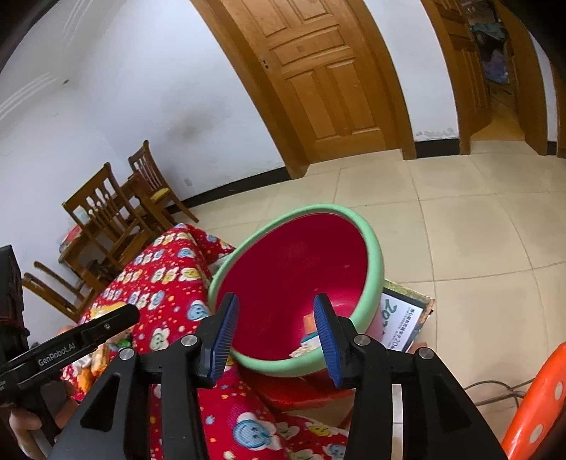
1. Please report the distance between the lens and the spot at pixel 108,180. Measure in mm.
1047 mm
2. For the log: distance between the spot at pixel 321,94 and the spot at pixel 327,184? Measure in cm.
68.8 cm
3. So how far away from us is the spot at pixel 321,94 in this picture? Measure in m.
1.298 m
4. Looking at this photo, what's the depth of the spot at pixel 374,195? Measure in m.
1.139 m
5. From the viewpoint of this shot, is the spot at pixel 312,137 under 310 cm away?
Yes
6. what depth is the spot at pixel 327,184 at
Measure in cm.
143.2 cm
